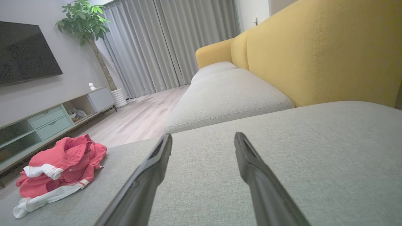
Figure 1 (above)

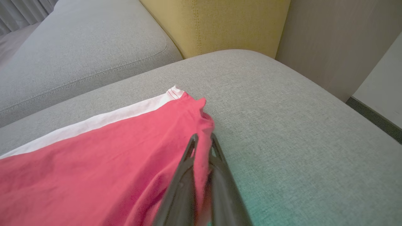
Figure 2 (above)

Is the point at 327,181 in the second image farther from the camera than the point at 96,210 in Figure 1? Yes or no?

No

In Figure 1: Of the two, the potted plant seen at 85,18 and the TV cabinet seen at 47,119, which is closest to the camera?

The TV cabinet

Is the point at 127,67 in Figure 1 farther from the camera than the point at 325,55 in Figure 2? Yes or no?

Yes

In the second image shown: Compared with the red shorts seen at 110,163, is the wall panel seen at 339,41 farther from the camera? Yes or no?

Yes

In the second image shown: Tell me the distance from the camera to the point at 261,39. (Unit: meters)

Approximately 0.44 m

